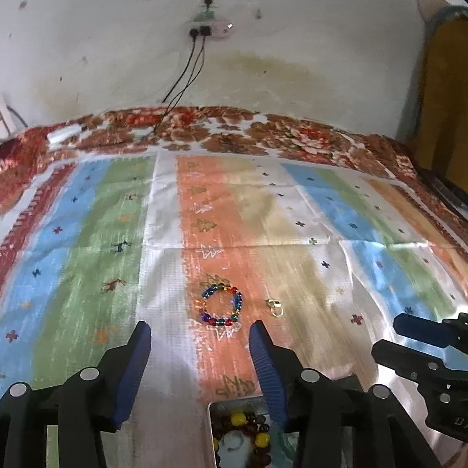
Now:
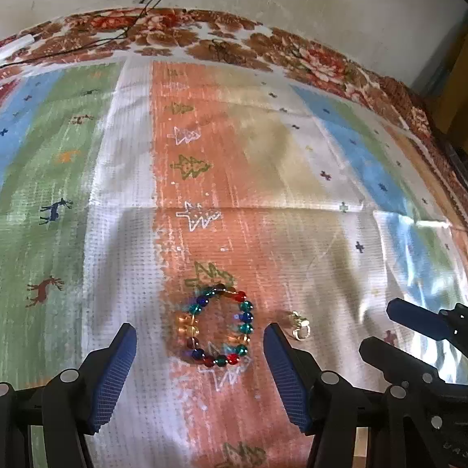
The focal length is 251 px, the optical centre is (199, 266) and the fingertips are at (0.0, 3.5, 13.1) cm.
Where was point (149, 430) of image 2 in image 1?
[172, 356]
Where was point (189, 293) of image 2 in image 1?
[202, 288]
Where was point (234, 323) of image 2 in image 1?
[230, 305]
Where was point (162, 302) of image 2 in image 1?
[186, 292]
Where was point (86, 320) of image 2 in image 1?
[139, 300]
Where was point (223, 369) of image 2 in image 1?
[223, 329]
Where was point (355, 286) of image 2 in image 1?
[322, 287]
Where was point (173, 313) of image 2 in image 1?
[192, 298]
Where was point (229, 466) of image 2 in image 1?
[227, 392]
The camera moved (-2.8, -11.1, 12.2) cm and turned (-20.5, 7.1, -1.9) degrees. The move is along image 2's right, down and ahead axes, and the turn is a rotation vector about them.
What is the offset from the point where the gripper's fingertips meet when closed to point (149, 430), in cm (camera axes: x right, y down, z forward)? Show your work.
In image 1: (172, 356)
Lens distortion: too large to triangulate
Depth ≈ 14.6 cm
Right of the camera ≈ -3.5 cm
Down from the camera ≈ 11.4 cm
From the fingertips = (right, down, depth) - fingertips = (-3.5, 11.4, 14.6) - (0.0, 3.5, 13.1) = (-3.5, 7.9, 1.5) cm
Would closing now pinch that exact spot? no
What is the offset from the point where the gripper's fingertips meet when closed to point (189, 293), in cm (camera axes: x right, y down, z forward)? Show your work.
In image 1: (202, 288)
Lens distortion: small
Corrected for the turn = (202, 288) rotated by (20.5, -7.1, 1.9) degrees = (171, 196)
Parallax in y = 196 - 293 = -97 px
Pixels from centre = 196 - 266 = -70 px
Depth = (focal length * move down - pixels from centre * move ahead) / parallax = (251 * (-11.1) - (-70) * 12.2) / (-97) = (-2786.1 - (-854)) / (-97) = -1932.1 / (-97) = 19.9 cm
Right of the camera = (x - centre x) * depth / focal length = (189 - 199) * 19.9 / 251 = -0.8 cm
Down from the camera = (y - centre y) * depth / focal length = (293 - 266) * 19.9 / 251 = 2.1 cm
From the fingertips = (right, down, depth) - fingertips = (-0.8, 2.1, 19.9) - (0.0, 3.5, 13.1) = (-0.8, -1.4, 6.8) cm
Would closing now pinch that exact spot? no
